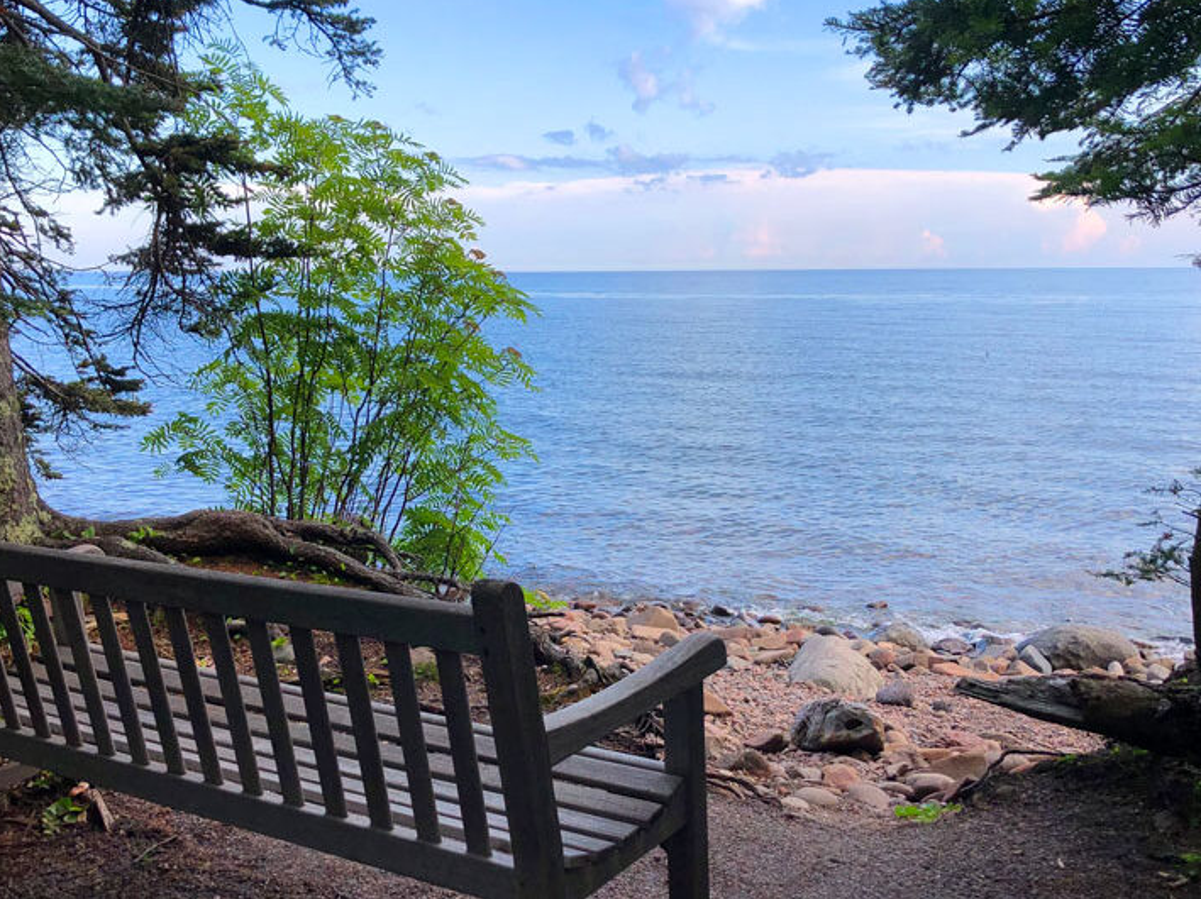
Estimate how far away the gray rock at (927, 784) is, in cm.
574.2
